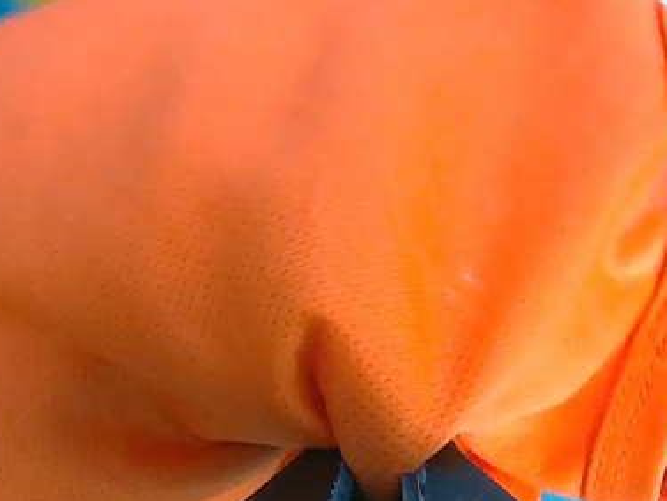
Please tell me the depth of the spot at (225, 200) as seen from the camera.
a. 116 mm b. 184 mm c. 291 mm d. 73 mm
a.
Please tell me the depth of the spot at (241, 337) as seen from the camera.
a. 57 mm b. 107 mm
b.
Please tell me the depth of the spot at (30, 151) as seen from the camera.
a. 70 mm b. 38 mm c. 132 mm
c.
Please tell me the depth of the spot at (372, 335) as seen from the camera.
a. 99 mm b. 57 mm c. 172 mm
a.
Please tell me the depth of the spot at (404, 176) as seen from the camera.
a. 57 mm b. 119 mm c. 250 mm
b.
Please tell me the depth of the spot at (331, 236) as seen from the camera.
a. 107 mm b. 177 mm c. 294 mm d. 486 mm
a.
